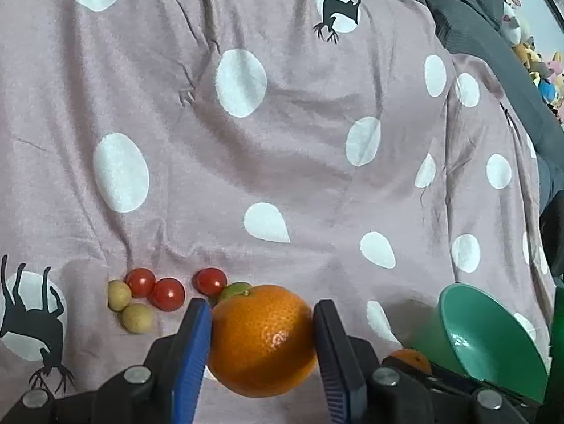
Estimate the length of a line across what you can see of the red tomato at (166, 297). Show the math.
Physical size ~ 3.1 cm
Endpoints: (160, 310), (176, 279)
Size in pixels = sqrt((176 - 160)**2 + (310 - 279)**2) = 35 px
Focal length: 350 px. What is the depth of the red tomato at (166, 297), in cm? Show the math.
Distance from the camera = focal length * physical size / size in pixels = 350 * 3.1 / 35 = 31.0 cm
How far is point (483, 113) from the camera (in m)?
0.567
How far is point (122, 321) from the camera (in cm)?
26.6
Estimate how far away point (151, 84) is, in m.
0.318
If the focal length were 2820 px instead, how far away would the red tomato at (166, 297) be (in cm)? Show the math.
Distance from the camera = focal length * physical size / size in pixels = 2820 * 3.1 / 35 = 249.8 cm
